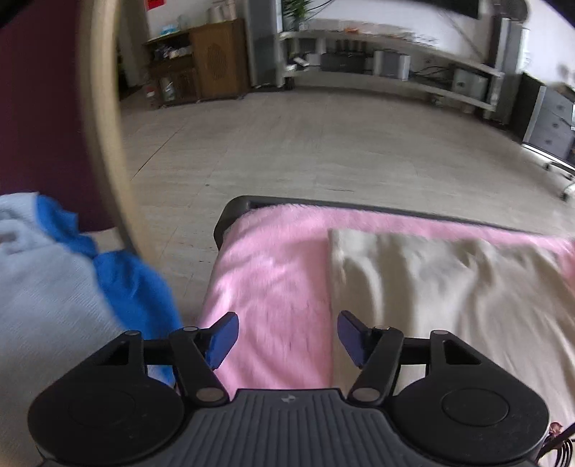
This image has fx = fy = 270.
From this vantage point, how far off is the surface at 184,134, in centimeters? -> 139.8 cm.
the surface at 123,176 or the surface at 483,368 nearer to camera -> The surface at 483,368.
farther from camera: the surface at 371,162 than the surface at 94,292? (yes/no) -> Yes.
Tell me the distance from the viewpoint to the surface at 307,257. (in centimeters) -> 29.3 cm.
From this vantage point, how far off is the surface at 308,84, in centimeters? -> 183.0 cm.
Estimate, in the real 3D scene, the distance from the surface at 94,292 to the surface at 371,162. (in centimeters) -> 116.1 cm.
